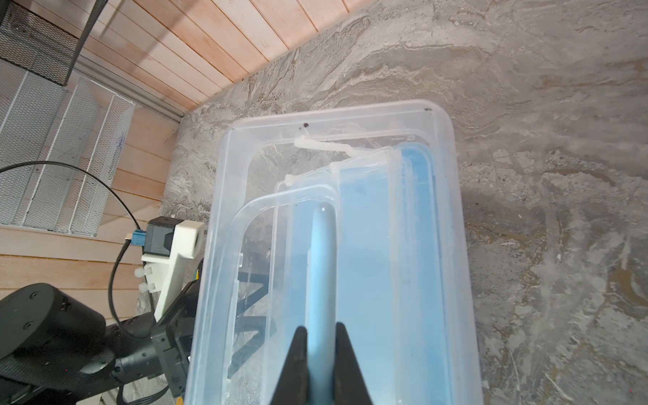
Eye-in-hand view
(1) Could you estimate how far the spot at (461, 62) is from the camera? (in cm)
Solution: About 27.7 centimetres.
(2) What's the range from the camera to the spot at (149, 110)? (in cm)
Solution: About 73.3 centimetres.
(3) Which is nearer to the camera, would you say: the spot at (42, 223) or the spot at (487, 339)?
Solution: The spot at (487, 339).
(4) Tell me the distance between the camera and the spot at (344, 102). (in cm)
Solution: About 36.4 centimetres.
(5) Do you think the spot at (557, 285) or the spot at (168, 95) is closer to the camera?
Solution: The spot at (557, 285).
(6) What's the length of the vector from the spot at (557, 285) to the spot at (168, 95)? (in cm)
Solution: About 90.3 centimetres.
